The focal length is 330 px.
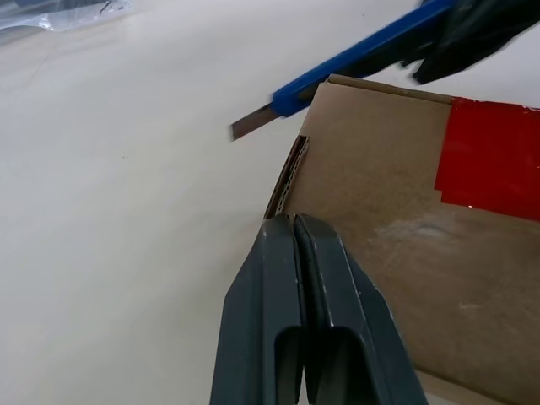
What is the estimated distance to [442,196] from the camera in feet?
0.34

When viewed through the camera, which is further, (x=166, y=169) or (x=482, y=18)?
(x=166, y=169)

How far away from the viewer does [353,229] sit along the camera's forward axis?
10.1 centimetres

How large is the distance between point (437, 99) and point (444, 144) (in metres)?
0.02

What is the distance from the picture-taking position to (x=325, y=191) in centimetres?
10.8

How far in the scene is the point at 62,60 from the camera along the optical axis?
0.791 ft

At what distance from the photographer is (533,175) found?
0.331 feet

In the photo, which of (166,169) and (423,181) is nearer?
(423,181)

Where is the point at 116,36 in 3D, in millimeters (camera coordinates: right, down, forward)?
(-113, -125, 244)

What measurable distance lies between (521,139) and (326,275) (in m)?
0.09

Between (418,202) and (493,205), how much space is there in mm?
22

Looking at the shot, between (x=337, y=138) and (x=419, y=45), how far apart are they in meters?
0.05

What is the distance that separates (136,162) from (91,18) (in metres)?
0.16

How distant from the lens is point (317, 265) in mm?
70

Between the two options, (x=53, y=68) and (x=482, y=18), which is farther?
(x=53, y=68)

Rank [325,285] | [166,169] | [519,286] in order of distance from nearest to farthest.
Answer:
[325,285] → [519,286] → [166,169]

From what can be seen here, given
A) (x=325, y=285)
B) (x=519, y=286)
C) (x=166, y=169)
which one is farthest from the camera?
(x=166, y=169)

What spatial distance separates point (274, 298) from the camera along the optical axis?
62 millimetres

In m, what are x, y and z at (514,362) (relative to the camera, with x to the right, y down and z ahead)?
(0.059, 0.038, 0.079)

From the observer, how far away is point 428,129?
0.11 m

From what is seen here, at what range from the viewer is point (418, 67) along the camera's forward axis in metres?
0.13

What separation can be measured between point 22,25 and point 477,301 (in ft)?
1.17

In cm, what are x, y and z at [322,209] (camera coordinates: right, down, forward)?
(1.7, 0.2, 10.5)
